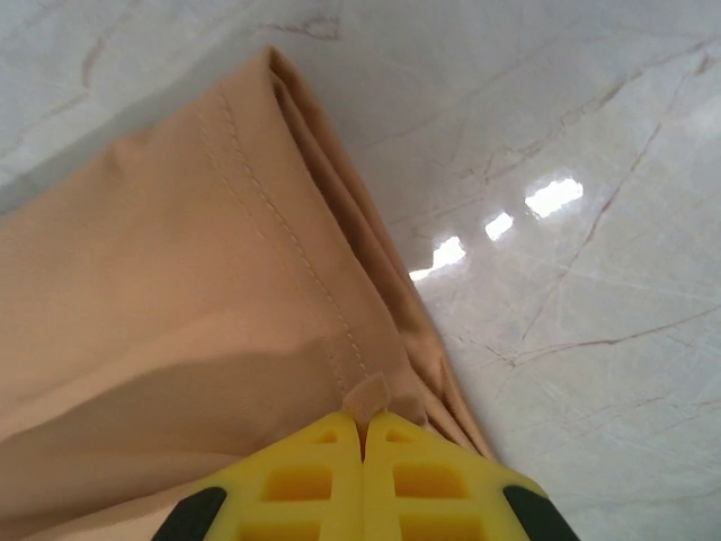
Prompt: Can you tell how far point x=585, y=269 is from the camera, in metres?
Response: 0.114 m

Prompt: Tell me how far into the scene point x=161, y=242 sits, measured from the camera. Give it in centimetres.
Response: 11.1 cm

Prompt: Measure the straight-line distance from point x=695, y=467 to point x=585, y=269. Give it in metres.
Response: 0.091 m

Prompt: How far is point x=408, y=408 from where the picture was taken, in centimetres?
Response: 11.2 cm

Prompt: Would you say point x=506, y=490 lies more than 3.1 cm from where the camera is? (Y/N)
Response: Y

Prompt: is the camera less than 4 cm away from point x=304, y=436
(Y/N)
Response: N

